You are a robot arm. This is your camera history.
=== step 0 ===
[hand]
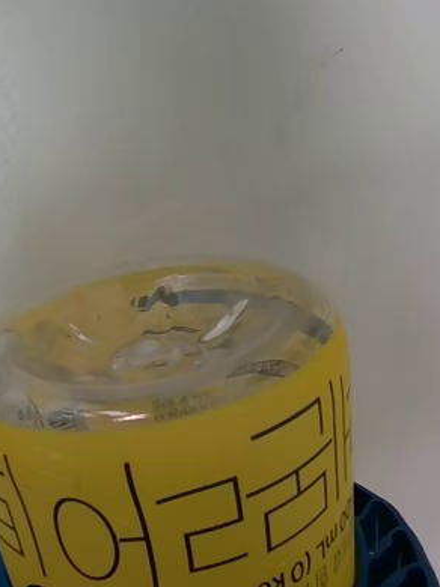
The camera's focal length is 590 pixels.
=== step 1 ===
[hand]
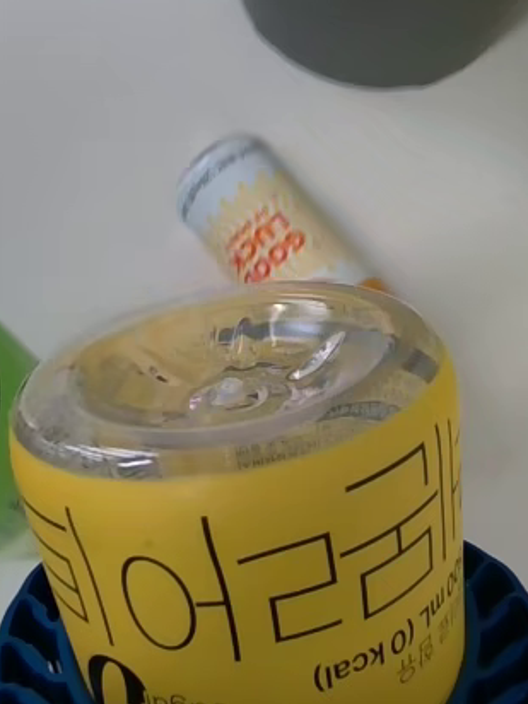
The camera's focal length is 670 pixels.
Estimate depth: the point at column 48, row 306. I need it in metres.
0.31 metres
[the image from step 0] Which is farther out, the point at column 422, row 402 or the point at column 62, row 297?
the point at column 422, row 402
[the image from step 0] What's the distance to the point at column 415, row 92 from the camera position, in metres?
0.16 metres
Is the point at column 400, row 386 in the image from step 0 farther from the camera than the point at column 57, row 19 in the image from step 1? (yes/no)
no
